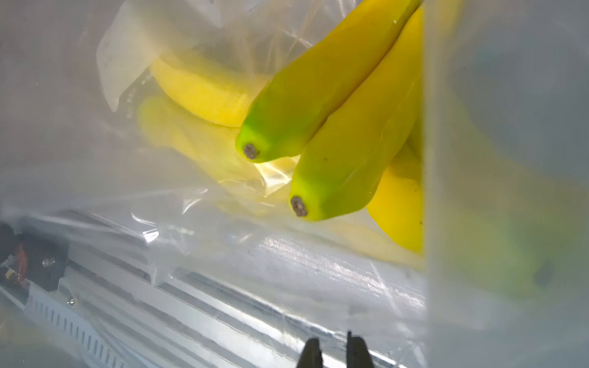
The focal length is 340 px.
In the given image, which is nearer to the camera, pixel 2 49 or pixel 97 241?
pixel 97 241

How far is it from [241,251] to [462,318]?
0.638 ft

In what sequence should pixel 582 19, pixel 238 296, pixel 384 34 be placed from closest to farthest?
pixel 384 34 → pixel 582 19 → pixel 238 296

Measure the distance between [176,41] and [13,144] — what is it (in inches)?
14.75

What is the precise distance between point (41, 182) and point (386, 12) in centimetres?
47.4

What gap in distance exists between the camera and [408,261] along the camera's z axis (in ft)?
0.843

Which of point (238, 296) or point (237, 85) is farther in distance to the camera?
point (238, 296)

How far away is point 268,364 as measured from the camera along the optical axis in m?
0.320

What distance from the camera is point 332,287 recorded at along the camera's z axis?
0.943ft

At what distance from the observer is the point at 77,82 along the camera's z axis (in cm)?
42.7

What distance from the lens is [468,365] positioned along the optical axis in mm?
241

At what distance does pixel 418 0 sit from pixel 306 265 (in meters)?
0.209

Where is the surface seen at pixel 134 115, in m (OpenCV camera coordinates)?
(-0.112, -0.047, 0.257)

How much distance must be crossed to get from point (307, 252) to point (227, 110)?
0.441 feet

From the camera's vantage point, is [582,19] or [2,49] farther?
[2,49]

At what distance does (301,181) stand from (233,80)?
122 millimetres

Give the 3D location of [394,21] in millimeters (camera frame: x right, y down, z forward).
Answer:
(48, -72, 151)

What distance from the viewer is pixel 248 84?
0.220 meters

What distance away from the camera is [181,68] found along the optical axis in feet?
0.756

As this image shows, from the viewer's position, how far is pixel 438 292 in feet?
0.814

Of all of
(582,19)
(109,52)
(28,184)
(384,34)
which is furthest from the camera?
(28,184)

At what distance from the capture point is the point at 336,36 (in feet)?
0.483

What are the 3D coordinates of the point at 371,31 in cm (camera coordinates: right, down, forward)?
(3.5, -6.5, 14.7)
